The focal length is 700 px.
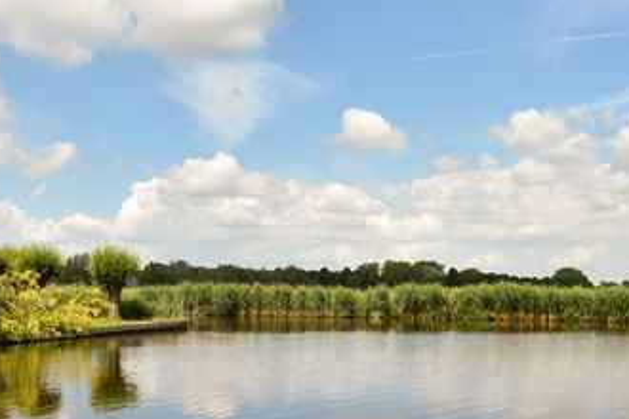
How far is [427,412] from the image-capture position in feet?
46.3

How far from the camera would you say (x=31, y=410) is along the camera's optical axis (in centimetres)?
1460

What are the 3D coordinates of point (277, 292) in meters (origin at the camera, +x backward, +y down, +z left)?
(-53.72, 6.50, 2.70)

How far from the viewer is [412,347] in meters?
29.1

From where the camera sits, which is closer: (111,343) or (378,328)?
(111,343)

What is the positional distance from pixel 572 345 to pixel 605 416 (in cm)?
1720

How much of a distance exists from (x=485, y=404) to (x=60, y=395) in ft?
32.1

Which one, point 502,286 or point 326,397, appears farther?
point 502,286

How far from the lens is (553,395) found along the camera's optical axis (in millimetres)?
16145

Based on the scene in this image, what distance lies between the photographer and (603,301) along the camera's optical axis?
48.5 meters

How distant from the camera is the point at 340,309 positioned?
178 feet

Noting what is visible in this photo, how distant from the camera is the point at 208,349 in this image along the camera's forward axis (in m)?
28.5

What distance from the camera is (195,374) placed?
67.0ft

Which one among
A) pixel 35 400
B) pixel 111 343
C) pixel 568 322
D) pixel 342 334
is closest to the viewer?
pixel 35 400

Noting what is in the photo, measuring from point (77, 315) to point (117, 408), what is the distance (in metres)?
19.2

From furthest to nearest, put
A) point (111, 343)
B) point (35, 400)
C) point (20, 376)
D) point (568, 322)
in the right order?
point (568, 322)
point (111, 343)
point (20, 376)
point (35, 400)

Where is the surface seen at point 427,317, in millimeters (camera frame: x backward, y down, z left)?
(-51878, 8233, -8636)

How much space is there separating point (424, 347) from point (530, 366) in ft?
24.9

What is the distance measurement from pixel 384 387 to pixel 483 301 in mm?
33380

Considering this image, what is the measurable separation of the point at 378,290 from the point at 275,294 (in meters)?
7.86

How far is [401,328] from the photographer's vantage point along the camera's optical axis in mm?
43131

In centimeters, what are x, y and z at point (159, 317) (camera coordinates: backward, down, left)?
(-4985, 772, 1071)

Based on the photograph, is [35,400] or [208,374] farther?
[208,374]
